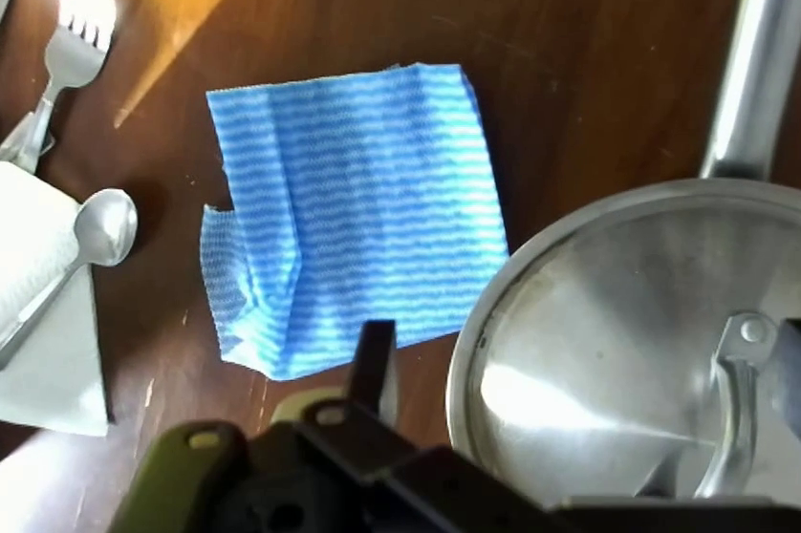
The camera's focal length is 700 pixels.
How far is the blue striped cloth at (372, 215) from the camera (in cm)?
36.5
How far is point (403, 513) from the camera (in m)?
0.089
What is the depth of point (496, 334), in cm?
27.8
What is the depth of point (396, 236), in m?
0.347
